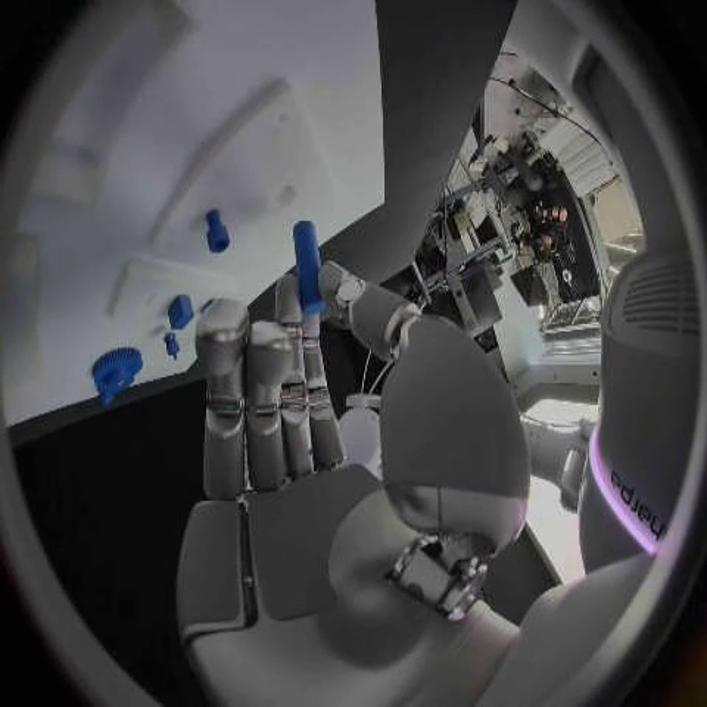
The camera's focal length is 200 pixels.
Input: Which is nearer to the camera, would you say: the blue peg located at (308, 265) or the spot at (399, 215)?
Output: It looks like the blue peg located at (308, 265) is nearer.
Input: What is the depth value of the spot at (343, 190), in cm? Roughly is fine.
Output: About 15 centimeters from the camera.
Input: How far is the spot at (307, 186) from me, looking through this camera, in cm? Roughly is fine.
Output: About 12 centimeters from the camera.
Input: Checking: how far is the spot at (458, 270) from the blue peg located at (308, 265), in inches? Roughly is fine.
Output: Roughly 50 inches.
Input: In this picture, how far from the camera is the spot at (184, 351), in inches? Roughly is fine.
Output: Around 9 inches.
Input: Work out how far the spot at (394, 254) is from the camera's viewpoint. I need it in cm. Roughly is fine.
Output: 42 centimeters.
